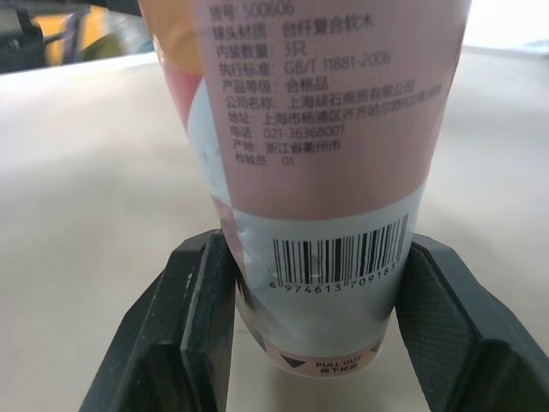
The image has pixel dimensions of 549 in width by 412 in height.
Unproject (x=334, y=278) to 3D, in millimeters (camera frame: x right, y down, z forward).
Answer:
(11, 14, 64)

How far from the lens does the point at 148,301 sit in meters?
0.064

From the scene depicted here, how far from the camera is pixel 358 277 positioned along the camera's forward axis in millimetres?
65

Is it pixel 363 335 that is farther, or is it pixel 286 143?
pixel 363 335

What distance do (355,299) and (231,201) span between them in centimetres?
3.2

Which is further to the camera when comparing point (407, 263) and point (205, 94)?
point (407, 263)

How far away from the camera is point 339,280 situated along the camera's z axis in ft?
0.212

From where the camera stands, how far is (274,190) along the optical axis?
0.057 metres

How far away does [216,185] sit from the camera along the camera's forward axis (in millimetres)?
62

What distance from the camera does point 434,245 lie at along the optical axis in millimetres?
76

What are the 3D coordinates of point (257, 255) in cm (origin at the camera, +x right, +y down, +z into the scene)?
(-0.3, 0.9, 6.5)

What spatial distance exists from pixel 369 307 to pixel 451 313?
0.016 meters

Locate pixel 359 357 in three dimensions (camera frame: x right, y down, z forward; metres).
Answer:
(0.021, 0.037, 0.083)

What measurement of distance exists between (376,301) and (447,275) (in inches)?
0.60

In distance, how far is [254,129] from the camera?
0.055m

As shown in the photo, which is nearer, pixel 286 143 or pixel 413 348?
pixel 286 143

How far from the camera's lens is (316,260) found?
6.2 cm

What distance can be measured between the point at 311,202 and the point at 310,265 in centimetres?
1.3

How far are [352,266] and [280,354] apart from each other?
0.035 metres

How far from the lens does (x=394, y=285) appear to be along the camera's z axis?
0.074m

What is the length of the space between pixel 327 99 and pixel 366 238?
25 mm
